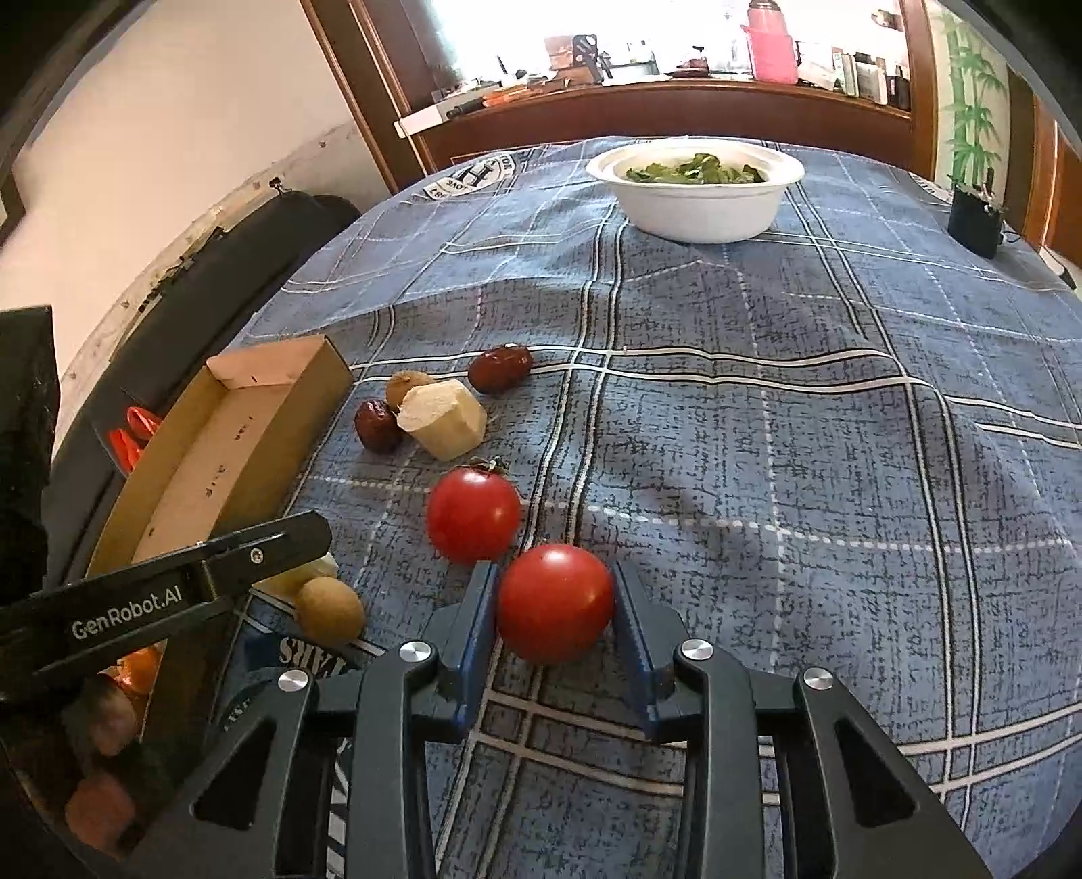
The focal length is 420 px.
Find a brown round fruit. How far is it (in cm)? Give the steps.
Pixel: (501, 367)
Endpoints: (491, 349), (510, 387)
Size in pixels = √((510 − 491)² + (387 − 349)²) = 42 px
Real size ≈ 2.0 cm
Depth = focal length × real size ÷ size in pixels = 420 × 2.0 ÷ 42 = 20.0 cm
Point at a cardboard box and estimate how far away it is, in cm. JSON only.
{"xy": [220, 468], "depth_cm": 23.1}
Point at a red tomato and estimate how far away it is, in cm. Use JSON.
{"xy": [554, 602], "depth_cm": 10.2}
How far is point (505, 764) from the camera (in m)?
0.103
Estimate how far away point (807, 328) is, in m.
0.160
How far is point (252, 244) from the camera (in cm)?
84.8
